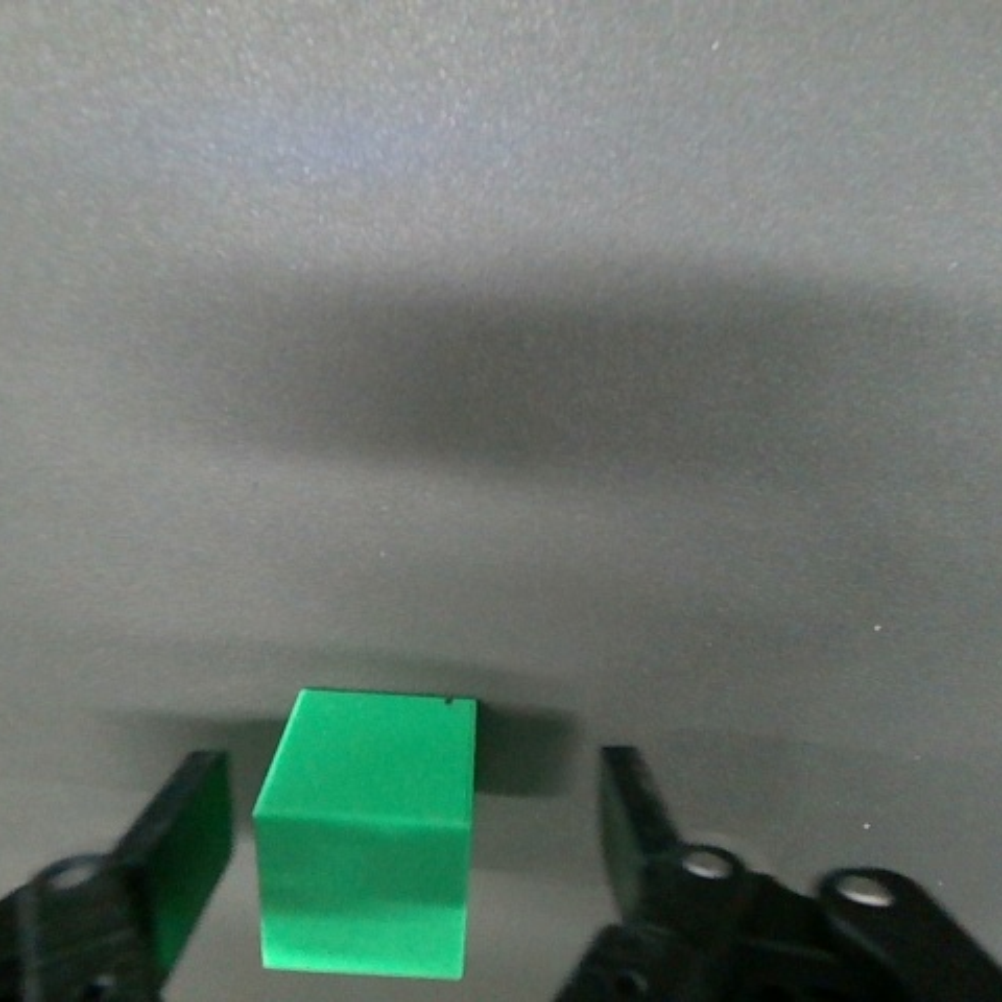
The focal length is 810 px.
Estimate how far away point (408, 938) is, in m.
0.131
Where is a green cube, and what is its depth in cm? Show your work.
Pixel: (368, 861)
Edge pixels: (254, 827), (471, 839)
Apparent span = sqrt((471 - 254)**2 + (839 - 827)**2) = 217 px
Actual span ~ 3.4 cm
Distance = focal length * actual span / apparent span = 810 * 3.4 / 217 = 12.7 cm
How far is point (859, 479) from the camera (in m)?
0.136
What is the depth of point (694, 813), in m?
0.161
